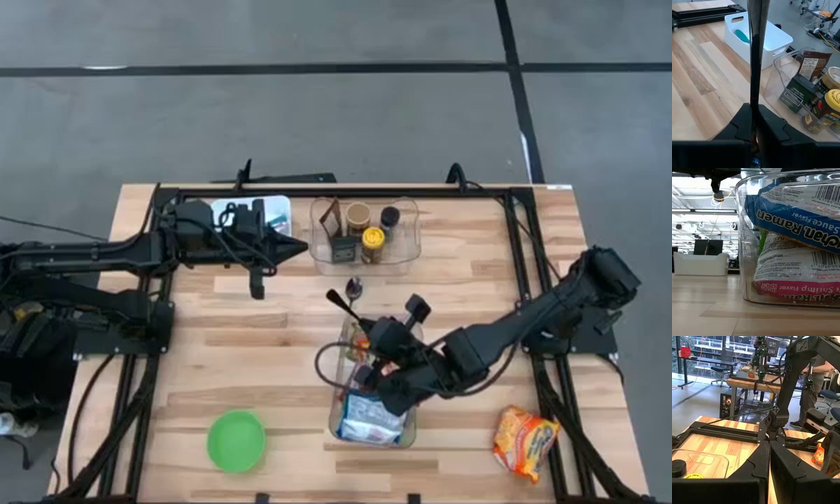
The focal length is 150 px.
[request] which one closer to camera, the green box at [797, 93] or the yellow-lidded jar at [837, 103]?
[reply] yellow-lidded jar
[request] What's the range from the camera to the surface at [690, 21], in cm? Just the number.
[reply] 52.0
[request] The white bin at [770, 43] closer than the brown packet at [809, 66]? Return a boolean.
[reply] False
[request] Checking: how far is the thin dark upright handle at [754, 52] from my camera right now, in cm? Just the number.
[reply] 8.5
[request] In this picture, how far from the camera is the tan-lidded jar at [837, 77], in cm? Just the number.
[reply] 34.5
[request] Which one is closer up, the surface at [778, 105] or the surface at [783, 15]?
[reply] surface at [778, 105]
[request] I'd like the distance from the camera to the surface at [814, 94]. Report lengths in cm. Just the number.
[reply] 36.8
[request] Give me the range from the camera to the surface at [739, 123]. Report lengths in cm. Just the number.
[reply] 7.2
